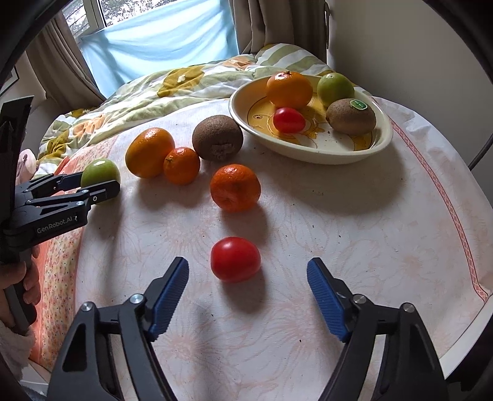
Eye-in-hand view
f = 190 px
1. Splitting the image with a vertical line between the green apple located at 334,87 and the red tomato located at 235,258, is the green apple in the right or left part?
right
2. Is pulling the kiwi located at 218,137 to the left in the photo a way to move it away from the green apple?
yes
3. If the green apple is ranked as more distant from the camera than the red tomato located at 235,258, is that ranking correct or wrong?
correct
